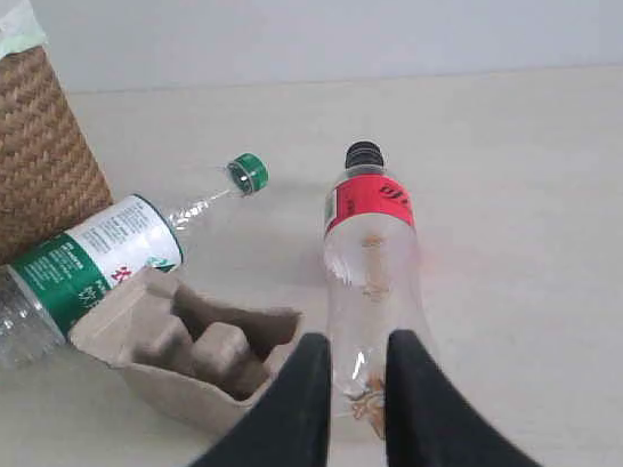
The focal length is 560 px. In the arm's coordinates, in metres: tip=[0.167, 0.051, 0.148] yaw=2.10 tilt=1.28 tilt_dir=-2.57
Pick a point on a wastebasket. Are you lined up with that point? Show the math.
Wastebasket: pixel (31, 142)
Where the gripper would land, going straight down: below the image
Offset right in the image ≈ -0.237 m
Offset up in the image ≈ 0.273 m
Image right, in the arm's axes = (cos(yaw), sin(yaw)) = (cos(2.10), sin(2.10)) = (-0.505, 0.863)
Image up, in the arm's axes = (-sin(yaw), cos(yaw)) = (-0.863, -0.505)
Move = offset right * image right + offset up * image up = -0.237 * (-0.505, 0.863) + 0.273 * (-0.863, -0.505) = (-0.116, -0.342) m
Goal = tip + move = (0.167, 0.051) + (-0.116, -0.342) = (0.051, -0.291) m
Length of the move = sqrt((-0.116)^2 + (-0.342)^2) = 0.361 m
Lined up (within 0.02 m)? 0.361 >= 0.02, so no
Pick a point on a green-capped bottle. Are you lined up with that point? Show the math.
Green-capped bottle: pixel (94, 257)
Where the gripper would land, going straight down: below the image
Offset right in the image ≈ -0.185 m
Offset up in the image ≈ 0.200 m
Image right, in the arm's axes = (cos(yaw), sin(yaw)) = (cos(2.10), sin(2.10)) = (-0.505, 0.863)
Image up, in the arm's axes = (-sin(yaw), cos(yaw)) = (-0.863, -0.505)
Move = offset right * image right + offset up * image up = -0.185 * (-0.505, 0.863) + 0.200 * (-0.863, -0.505) = (-0.079, -0.261) m
Goal = tip + move = (0.167, 0.051) + (-0.079, -0.261) = (0.088, -0.210) m
Length of the move = sqrt((-0.079)^2 + (-0.261)^2) = 0.273 m
Lined up (within 0.02 m)? 0.273 >= 0.02, so no
